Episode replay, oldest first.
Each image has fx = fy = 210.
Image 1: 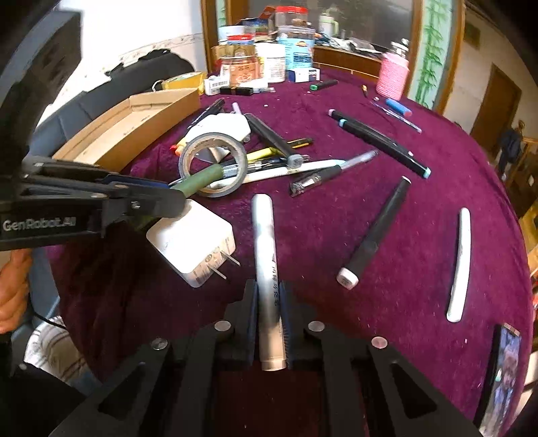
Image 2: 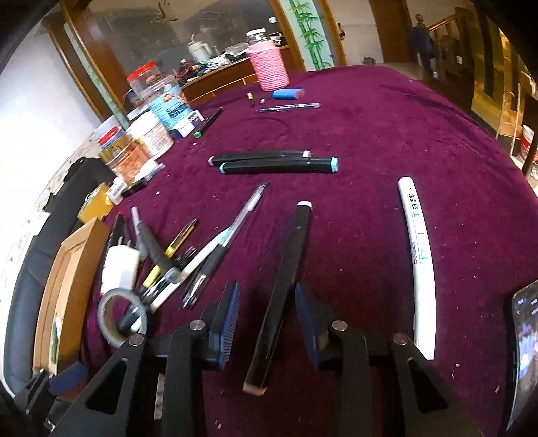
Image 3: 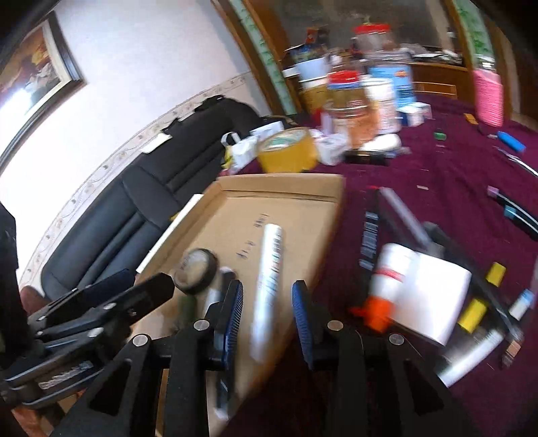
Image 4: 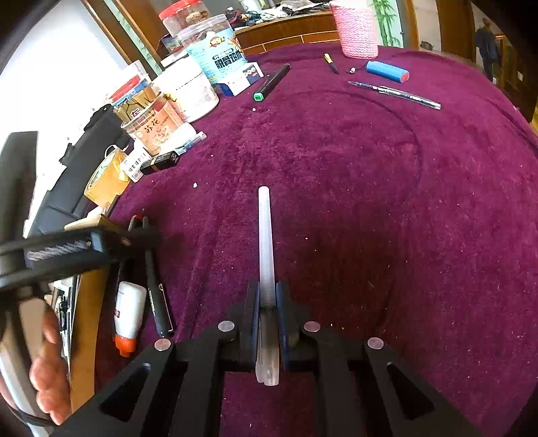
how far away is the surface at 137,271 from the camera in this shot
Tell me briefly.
About 0.182 m from the camera.

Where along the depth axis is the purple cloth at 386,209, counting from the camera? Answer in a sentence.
The depth is 0.128 m.

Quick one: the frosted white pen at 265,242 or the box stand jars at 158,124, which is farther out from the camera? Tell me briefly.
Looks like the box stand jars.

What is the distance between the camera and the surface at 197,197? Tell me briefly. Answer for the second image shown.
Somewhere near 0.252 m.

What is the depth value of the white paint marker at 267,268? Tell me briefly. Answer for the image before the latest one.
0.189 m.

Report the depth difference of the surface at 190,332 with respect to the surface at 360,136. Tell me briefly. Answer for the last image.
Around -0.036 m, I think.

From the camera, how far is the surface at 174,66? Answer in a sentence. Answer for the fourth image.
Its depth is about 0.226 m.

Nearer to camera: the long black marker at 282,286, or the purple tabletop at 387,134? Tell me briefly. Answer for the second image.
the long black marker

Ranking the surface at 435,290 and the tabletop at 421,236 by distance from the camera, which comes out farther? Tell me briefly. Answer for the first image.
the tabletop at 421,236

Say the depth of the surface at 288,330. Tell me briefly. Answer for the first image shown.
Roughly 0.078 m.

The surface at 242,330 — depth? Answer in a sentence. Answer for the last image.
I'd estimate 0.078 m.

